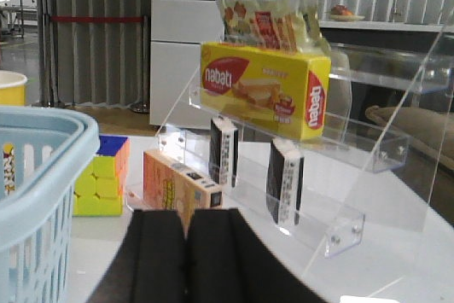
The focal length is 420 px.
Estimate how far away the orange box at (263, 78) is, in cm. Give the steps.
Real size: about 9.4 cm
Endpoints: (257, 125), (267, 49)
Size in pixels = sqrt((267 - 257)^2 + (125 - 49)^2) = 77 px
Depth = focal length * real size / size in pixels = 420 * 9.4 / 77 = 51.3 cm
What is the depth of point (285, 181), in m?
0.421
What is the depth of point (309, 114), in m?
0.468
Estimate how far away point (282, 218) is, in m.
0.430
